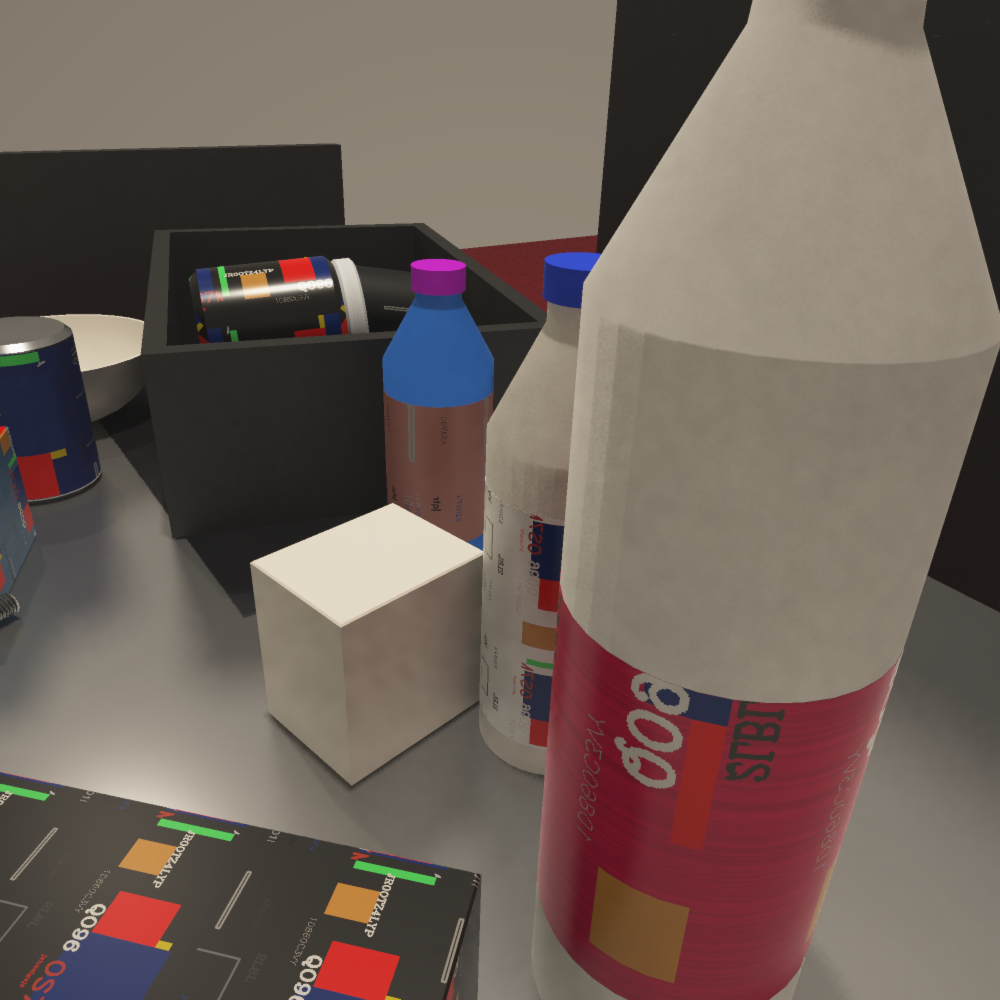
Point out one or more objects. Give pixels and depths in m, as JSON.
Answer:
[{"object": "bottle", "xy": [438, 405], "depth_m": 0.463}]

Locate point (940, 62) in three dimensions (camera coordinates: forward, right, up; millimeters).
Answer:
(716, 374, 371)

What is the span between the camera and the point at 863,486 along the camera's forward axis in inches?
6.30

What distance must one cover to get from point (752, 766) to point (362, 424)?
15.40 inches

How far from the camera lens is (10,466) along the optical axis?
0.496 m

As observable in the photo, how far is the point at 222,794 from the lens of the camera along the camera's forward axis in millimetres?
354

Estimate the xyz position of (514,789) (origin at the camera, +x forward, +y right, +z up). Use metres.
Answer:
(0.362, 0.006, -0.124)

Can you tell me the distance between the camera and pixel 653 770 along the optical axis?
0.202 metres

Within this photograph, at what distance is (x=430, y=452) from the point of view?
0.476 metres

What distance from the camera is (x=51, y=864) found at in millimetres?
242

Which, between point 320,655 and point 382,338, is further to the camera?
point 382,338

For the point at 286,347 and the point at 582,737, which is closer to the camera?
the point at 582,737

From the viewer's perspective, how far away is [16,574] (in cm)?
49.1

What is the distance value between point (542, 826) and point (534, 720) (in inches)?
3.73

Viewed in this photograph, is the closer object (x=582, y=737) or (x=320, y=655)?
(x=582, y=737)

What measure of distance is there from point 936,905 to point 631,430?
26.1 cm

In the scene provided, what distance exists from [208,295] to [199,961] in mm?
452

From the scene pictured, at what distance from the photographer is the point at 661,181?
170 mm
